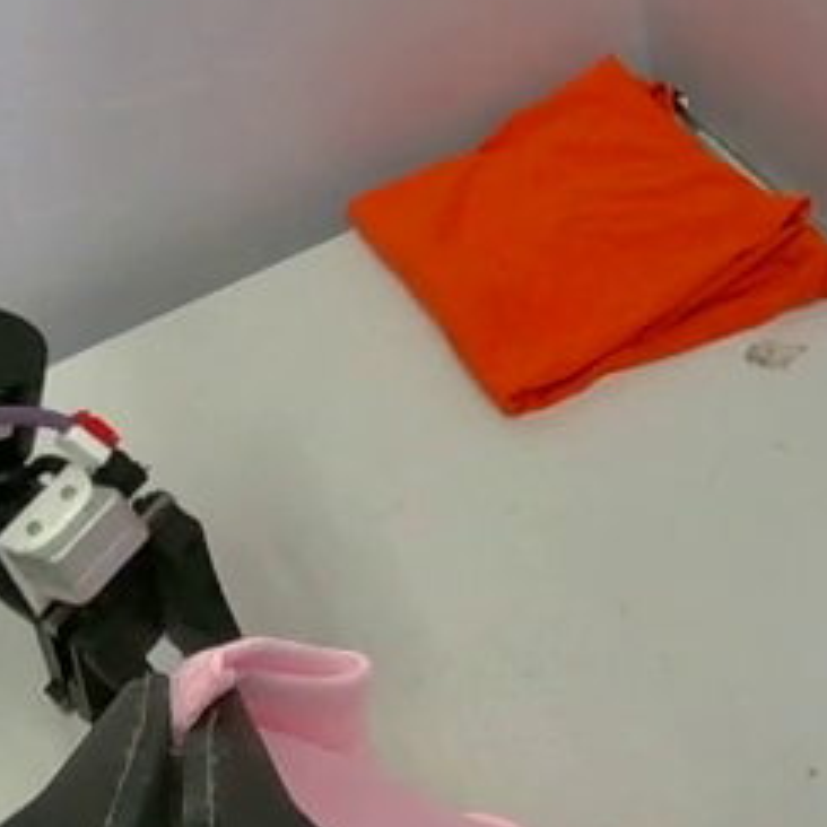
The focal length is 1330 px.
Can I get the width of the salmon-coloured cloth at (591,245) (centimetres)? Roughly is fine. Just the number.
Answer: 20
